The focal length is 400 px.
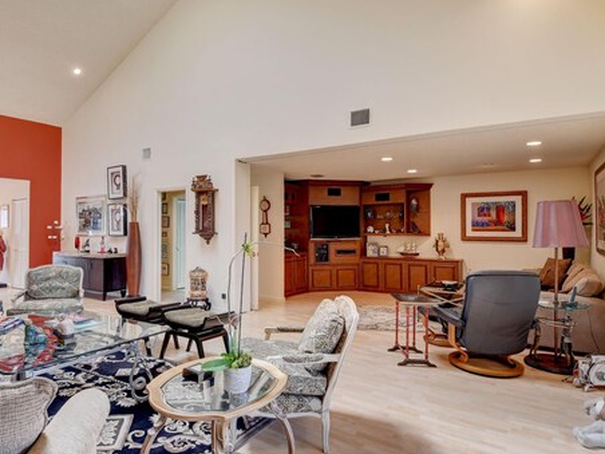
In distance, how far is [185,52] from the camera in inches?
259

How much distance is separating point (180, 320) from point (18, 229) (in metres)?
7.01

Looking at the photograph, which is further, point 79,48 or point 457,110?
point 79,48

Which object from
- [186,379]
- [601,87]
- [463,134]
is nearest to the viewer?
[186,379]

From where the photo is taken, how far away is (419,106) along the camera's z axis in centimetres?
470

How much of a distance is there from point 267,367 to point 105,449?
3.76 feet

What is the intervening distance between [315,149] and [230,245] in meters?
2.01

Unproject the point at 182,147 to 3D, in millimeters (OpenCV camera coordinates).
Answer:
(-2084, -1361, 6620)

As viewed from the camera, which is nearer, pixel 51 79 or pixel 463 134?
pixel 463 134

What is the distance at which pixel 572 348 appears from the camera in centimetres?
436

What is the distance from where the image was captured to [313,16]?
5.40m

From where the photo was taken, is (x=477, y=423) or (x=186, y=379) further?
(x=477, y=423)

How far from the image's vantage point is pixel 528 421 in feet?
9.85

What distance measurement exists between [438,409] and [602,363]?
1611 millimetres

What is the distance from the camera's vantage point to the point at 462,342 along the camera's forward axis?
3.93 m

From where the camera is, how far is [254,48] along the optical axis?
5892mm

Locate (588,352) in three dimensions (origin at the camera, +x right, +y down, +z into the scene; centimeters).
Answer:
(289, 129, 446)

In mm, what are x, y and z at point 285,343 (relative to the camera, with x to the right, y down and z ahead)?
(-147, 913, 3124)

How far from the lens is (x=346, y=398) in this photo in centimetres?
320

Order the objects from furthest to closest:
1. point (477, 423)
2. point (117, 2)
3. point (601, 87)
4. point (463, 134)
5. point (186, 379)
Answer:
point (117, 2) → point (463, 134) → point (601, 87) → point (477, 423) → point (186, 379)

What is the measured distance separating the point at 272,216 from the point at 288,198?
2.61 ft

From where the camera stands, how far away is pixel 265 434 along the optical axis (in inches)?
102

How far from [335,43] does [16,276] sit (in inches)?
322
